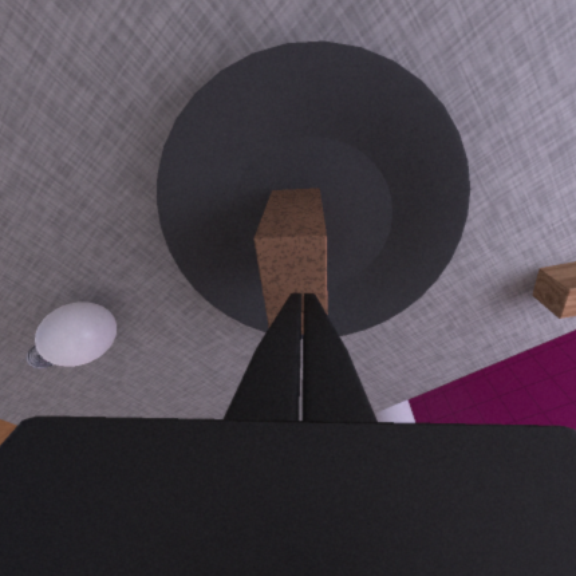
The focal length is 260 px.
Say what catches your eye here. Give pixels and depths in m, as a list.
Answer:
- box [292,248]: 0.128 m
- block [572,290]: 0.195 m
- plate [330,145]: 0.169 m
- bulb [73,335]: 0.237 m

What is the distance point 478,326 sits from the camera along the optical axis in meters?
0.267

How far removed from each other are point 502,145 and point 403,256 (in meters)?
0.102

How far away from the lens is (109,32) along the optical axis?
0.144 meters

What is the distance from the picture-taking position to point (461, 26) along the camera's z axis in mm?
128

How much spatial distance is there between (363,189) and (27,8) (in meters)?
0.225

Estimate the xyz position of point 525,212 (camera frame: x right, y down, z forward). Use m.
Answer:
(0.189, -0.062, 0.191)

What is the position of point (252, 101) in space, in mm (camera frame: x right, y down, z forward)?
(-21, -114, 147)

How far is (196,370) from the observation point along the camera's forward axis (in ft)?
1.099

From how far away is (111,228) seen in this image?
224 mm

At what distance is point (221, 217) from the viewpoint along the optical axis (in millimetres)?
205

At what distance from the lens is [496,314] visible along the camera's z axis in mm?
256

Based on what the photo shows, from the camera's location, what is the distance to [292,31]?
136mm

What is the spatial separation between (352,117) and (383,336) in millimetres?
215
